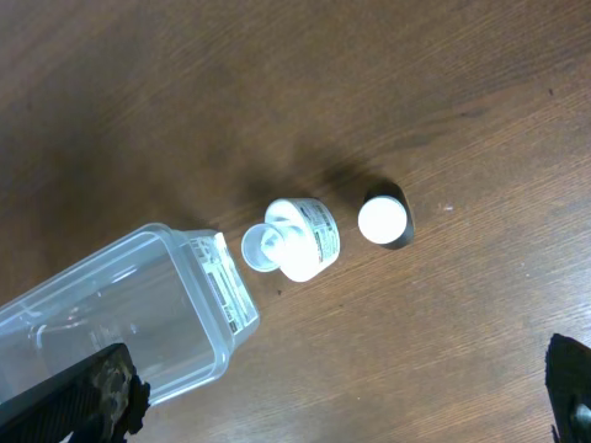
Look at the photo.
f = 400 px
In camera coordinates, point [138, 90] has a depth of 43.2 cm.
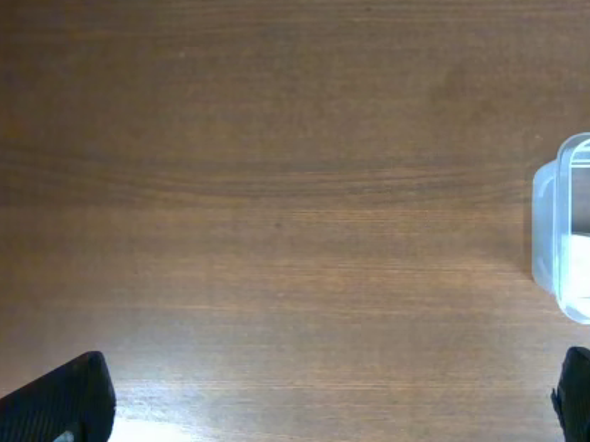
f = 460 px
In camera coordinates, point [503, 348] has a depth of 40.1 cm.
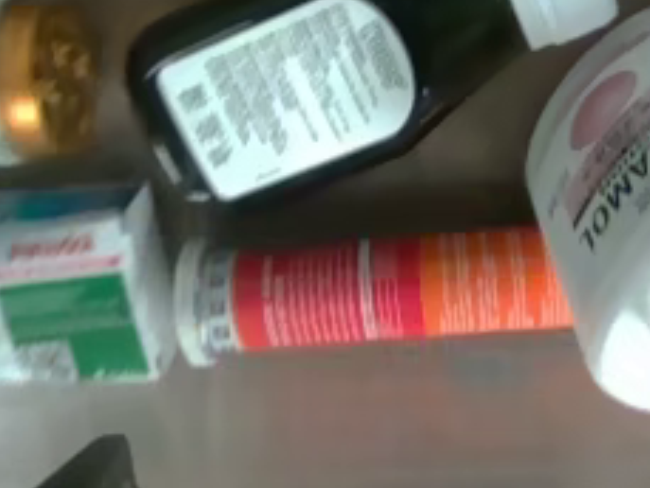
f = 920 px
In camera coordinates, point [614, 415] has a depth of 28.2 cm.
